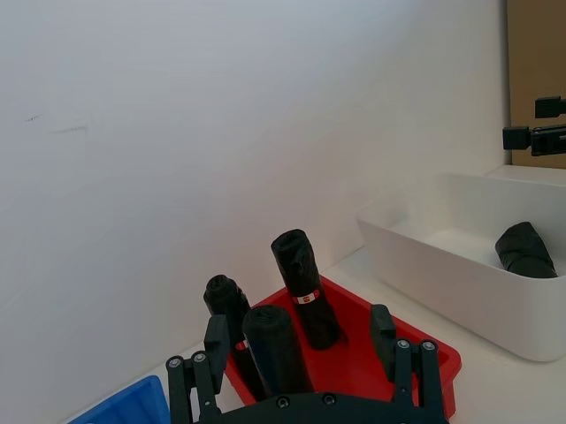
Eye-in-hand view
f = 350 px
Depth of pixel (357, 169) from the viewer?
About 63.4cm.

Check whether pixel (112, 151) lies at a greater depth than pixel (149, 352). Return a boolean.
False

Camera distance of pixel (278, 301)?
About 47.2cm.

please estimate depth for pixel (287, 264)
About 39.4cm.

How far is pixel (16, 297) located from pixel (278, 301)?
About 31.9cm.

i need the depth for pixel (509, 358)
About 36.7cm.

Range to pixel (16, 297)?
About 41.4cm.

